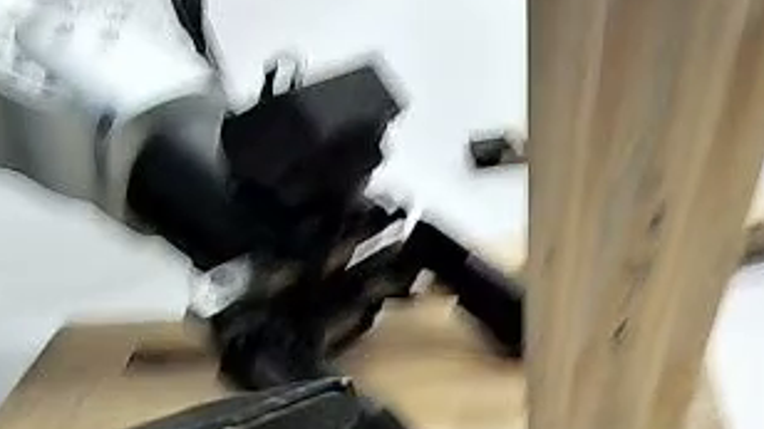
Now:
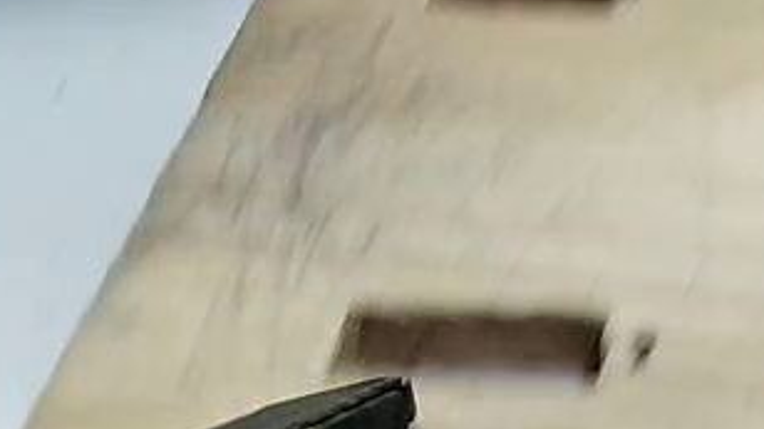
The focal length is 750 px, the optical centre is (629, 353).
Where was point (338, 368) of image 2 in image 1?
out of view
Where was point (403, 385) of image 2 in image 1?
on the gripper
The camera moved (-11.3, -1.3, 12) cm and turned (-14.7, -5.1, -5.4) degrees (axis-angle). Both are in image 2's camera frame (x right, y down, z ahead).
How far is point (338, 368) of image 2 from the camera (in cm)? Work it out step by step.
In image 1: out of view, so can't triangulate
Depth ≈ 10.9 cm
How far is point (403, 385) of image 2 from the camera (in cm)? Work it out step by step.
In image 1: it moves with the camera, so can't triangulate
Depth ≈ 9.5 cm
